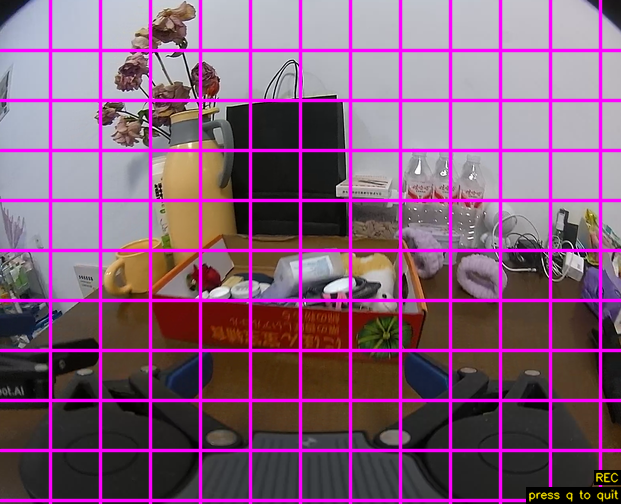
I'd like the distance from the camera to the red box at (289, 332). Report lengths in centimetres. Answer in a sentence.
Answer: The red box at (289, 332) has a depth from the camera of 30.8 cm.
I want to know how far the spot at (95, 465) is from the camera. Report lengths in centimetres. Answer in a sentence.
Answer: From the lens, the spot at (95, 465) is about 3.3 cm away.
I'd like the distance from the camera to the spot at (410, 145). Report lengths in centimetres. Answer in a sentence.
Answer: The spot at (410, 145) lies at roughly 61.6 cm from the camera.
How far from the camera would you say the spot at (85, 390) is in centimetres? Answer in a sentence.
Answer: From the viewpoint of this photo, the spot at (85, 390) is 6.2 cm away.
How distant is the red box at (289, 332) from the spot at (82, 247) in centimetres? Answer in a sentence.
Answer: distance from the spot at (82, 247) to the red box at (289, 332) is roughly 119.0 cm
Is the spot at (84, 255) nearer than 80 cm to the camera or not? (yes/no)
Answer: No
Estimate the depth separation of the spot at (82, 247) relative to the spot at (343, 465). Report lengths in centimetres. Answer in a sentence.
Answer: Along the optical axis, the spot at (82, 247) lies beyond the spot at (343, 465) by 95.5 cm.
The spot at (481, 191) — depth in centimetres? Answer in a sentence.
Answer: The z-distance from the camera to the spot at (481, 191) is 56.2 cm.
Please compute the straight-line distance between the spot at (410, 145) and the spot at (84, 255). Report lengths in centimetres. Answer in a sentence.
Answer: From the spot at (410, 145) to the spot at (84, 255) it is 129.8 cm.
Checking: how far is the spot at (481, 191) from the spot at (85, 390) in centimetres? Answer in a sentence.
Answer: The segment joining the spot at (481, 191) and the spot at (85, 390) has a length of 69.1 cm.
